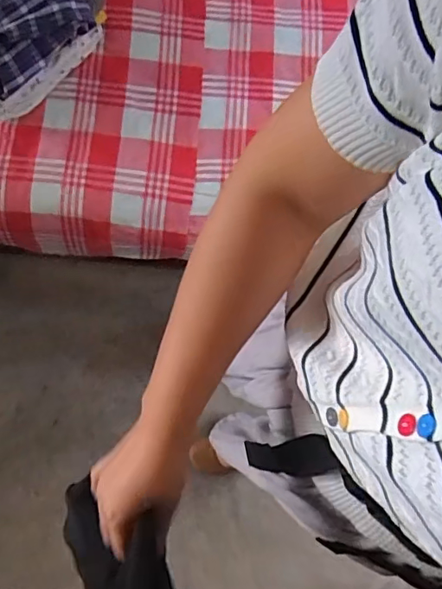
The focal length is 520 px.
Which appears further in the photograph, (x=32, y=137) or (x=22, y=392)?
(x=22, y=392)

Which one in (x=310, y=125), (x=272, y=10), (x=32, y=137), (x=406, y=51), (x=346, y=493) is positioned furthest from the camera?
(x=272, y=10)

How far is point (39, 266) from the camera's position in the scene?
1.278 m

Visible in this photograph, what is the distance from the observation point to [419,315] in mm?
255

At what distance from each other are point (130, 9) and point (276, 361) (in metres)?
0.814

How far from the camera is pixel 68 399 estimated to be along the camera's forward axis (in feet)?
4.025

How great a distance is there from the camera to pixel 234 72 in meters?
0.975

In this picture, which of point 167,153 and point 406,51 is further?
point 167,153

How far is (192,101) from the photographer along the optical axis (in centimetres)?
95.2

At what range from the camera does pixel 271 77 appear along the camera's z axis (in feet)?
3.224

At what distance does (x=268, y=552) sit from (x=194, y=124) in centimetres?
103.2

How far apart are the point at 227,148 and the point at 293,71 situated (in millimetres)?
210

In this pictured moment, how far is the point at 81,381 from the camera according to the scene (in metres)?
1.243

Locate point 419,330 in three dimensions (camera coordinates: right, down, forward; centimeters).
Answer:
(9.4, 1.6, 26.2)

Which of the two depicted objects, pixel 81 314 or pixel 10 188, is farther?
pixel 81 314

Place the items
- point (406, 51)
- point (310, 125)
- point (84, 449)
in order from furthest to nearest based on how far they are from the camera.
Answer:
point (84, 449) > point (310, 125) > point (406, 51)

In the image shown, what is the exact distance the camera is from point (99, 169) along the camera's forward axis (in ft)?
2.971

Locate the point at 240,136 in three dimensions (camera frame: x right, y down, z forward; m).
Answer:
(0.035, -0.292, 0.942)

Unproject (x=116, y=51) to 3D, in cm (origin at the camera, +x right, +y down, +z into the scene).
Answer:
(-20.2, -47.0, 95.2)

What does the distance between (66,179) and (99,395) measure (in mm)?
581

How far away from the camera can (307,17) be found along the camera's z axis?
3.364 feet

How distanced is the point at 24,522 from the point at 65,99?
917mm

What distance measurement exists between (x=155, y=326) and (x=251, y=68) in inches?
26.07
